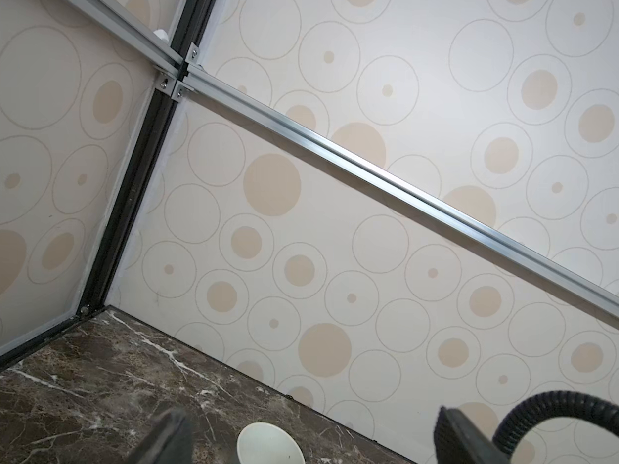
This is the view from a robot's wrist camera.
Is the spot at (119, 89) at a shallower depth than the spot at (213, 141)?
yep
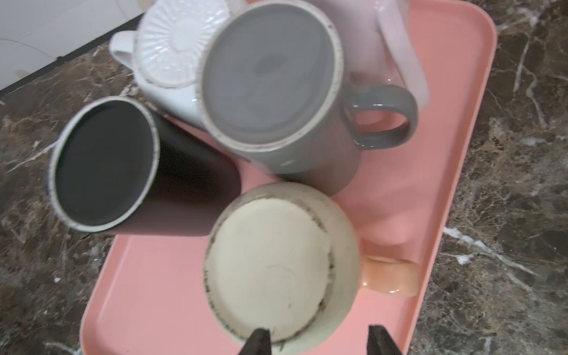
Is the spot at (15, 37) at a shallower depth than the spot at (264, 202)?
nope
